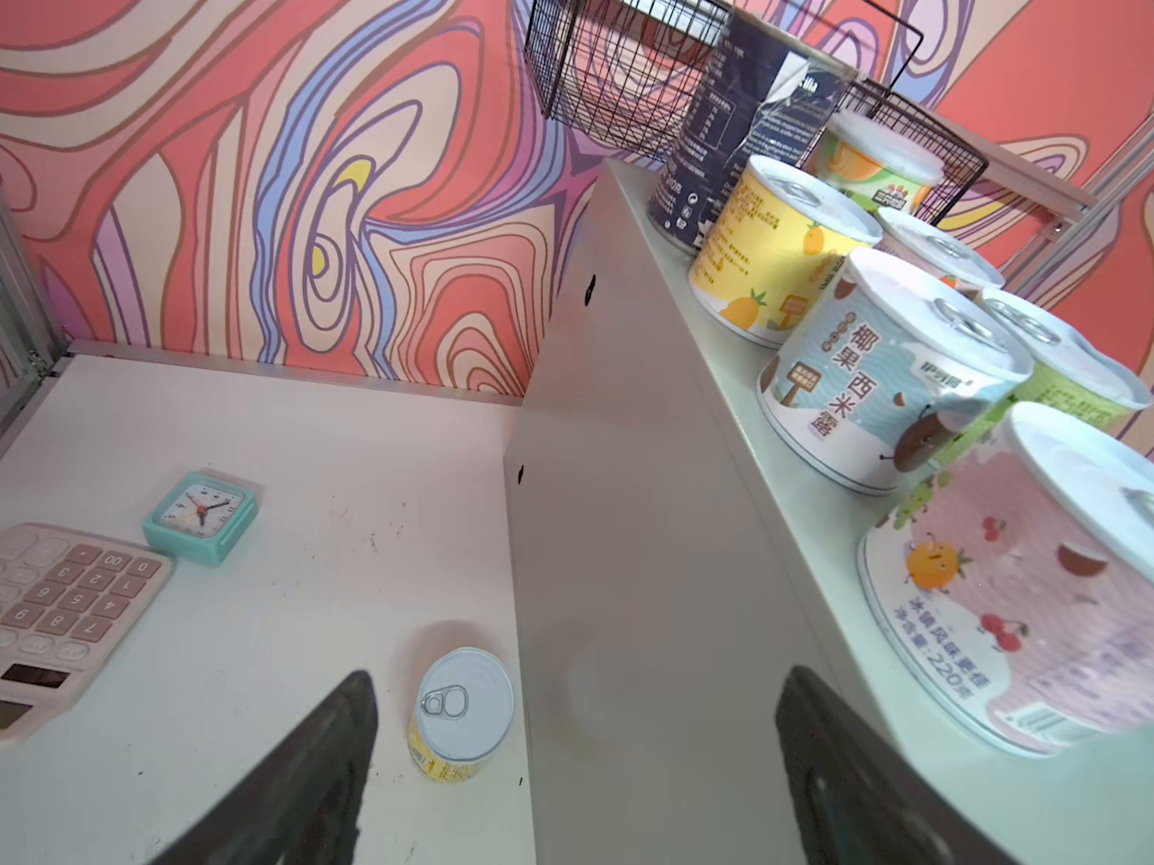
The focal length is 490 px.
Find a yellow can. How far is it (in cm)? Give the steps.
Pixel: (464, 710)
Endpoints: (416, 702), (508, 730)
Apparent span = sqrt((508 - 416)**2 + (730 - 702)**2) = 96 px
Physical span ~ 7.0 cm
Depth = focal length * physical span / apparent span = 490 * 7.0 / 96 = 35.7 cm
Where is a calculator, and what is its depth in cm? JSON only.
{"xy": [2, 635], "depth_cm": 33.0}
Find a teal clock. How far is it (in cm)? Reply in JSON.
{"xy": [199, 520], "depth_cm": 42.0}
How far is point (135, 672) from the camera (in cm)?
35.9
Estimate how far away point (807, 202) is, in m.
0.230
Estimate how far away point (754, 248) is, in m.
0.235
